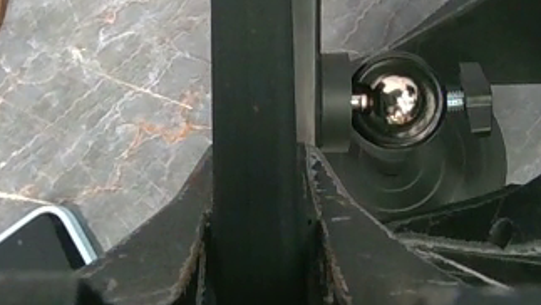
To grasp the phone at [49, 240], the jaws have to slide left.
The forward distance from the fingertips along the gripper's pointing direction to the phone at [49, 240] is 3.0 in.
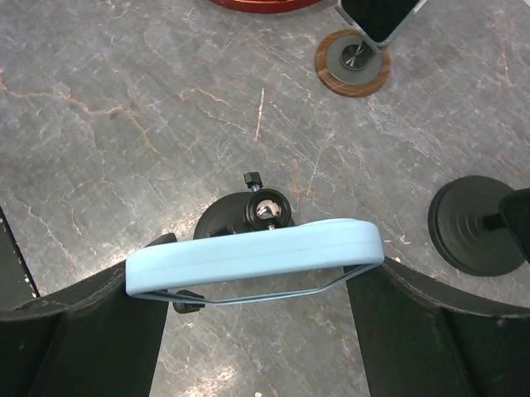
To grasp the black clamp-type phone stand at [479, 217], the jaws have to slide right.
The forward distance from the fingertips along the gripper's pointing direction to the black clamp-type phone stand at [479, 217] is 5.0 in.
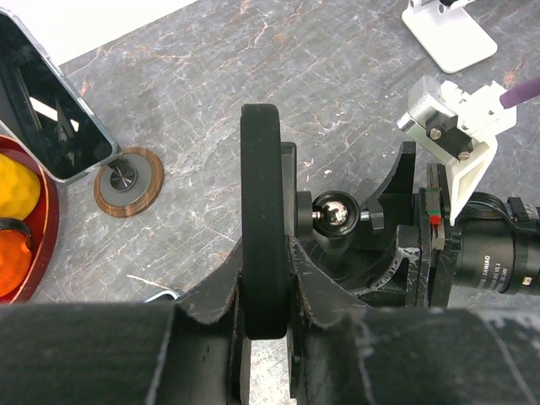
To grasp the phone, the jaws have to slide left.
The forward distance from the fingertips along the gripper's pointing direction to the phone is 7.2 in.
